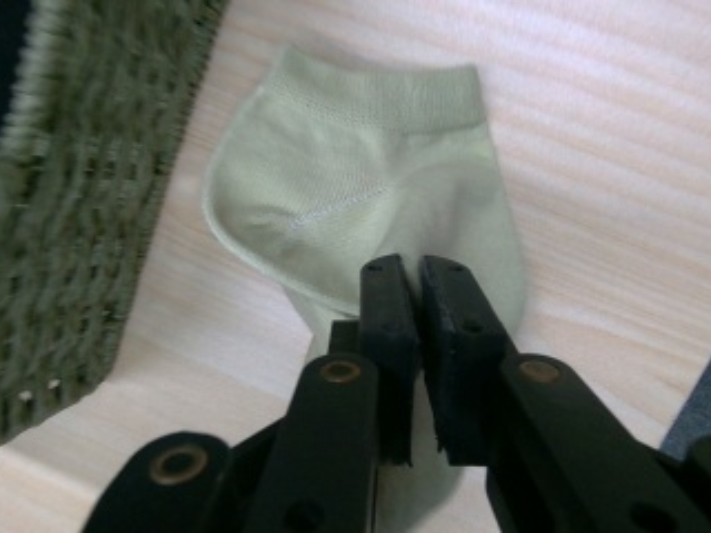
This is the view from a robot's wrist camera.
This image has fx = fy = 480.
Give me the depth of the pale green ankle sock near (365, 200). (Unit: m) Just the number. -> 0.164
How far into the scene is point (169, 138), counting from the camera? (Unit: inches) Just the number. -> 6.4
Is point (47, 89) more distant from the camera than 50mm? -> Yes
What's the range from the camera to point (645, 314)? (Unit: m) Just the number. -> 0.159
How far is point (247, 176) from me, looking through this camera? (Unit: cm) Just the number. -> 16.9
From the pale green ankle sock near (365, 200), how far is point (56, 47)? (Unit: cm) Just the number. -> 9.3
